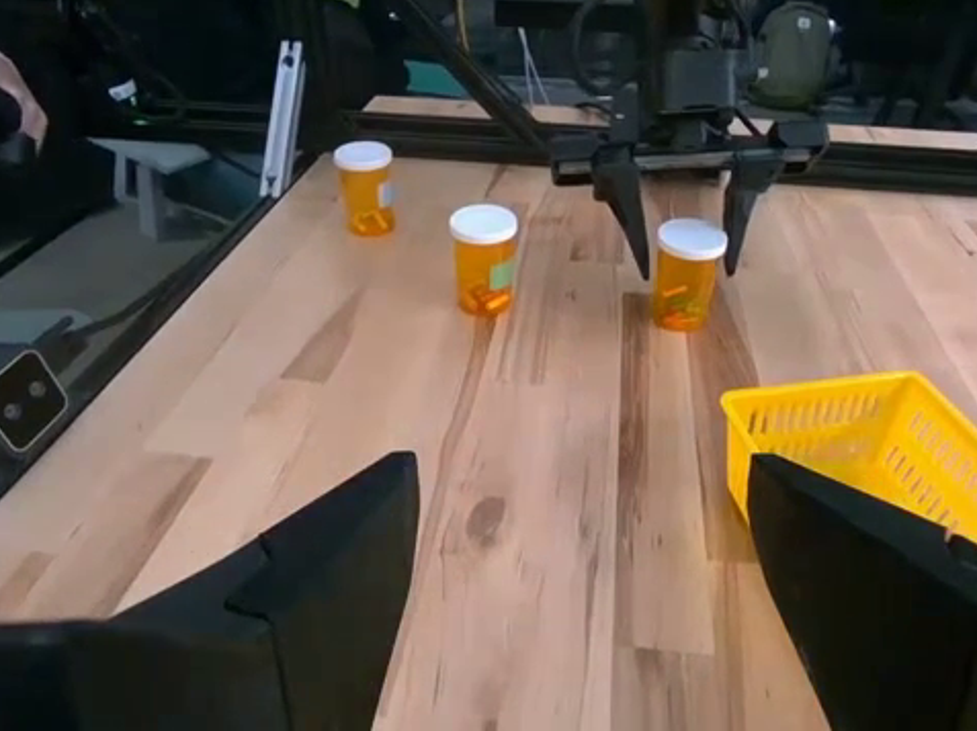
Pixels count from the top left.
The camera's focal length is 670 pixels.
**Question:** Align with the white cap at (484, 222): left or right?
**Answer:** For alignment with the white cap at (484, 222), the direction of travel is left.

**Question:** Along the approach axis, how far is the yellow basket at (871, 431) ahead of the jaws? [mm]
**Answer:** The approach depth from the fingertips to the yellow basket is about 221 mm.

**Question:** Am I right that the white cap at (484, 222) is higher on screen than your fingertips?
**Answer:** Yes.

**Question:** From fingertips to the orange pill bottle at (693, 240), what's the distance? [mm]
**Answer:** The orange pill bottle at (693, 240) is located 351 mm from the end effector's fingertips.

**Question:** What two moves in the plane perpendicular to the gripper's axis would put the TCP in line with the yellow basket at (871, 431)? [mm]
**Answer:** To line the gripper up with the yellow basket at (871, 431) in its own frame, it should move 170 mm right and 100 mm down.

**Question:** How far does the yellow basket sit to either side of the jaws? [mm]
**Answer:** The left-right offset of the yellow basket with respect to the end effector is 170 mm right.

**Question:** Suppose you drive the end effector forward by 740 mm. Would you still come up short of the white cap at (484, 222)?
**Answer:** No

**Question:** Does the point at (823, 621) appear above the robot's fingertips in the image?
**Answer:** No.

